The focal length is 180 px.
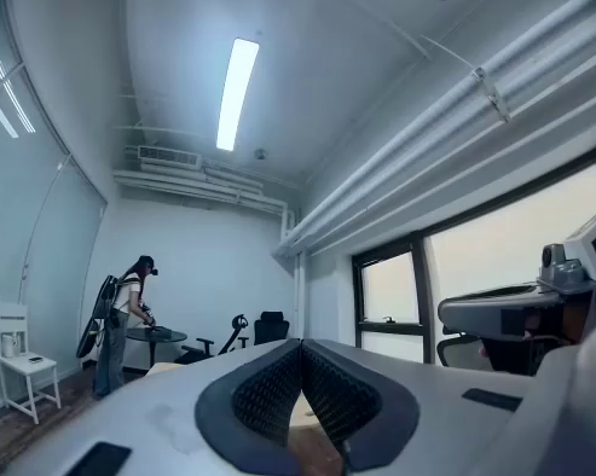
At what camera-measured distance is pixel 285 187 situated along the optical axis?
3.241 metres

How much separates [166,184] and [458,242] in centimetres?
343.3

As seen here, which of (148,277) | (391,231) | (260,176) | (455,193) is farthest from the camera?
(260,176)

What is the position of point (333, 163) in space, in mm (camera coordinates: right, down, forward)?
(482, -1030, 2421)

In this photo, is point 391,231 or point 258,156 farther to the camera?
point 258,156

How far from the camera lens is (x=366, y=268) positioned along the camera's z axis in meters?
2.116

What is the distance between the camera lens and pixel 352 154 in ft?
6.715

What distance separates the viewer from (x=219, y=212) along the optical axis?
9.273 ft

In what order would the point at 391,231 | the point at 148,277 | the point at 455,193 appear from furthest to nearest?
the point at 148,277 → the point at 391,231 → the point at 455,193

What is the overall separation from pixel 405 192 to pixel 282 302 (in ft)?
7.475

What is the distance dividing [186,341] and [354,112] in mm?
3551

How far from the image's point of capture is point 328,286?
2259mm

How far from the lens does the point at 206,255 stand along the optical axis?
249.9 centimetres

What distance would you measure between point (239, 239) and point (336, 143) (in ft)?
6.642

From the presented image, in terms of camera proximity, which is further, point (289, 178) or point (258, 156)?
point (289, 178)

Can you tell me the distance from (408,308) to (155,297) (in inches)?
117.48

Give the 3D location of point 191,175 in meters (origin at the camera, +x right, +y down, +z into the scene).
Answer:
(-1.453, -0.875, 2.248)

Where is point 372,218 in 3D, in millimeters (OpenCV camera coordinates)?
(735, -201, 1723)

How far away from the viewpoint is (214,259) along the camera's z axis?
8.319 feet

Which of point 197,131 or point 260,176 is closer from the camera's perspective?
point 197,131

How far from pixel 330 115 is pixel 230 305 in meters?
2.809

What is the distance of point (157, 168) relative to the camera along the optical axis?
2.023m

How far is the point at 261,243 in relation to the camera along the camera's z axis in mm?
2971
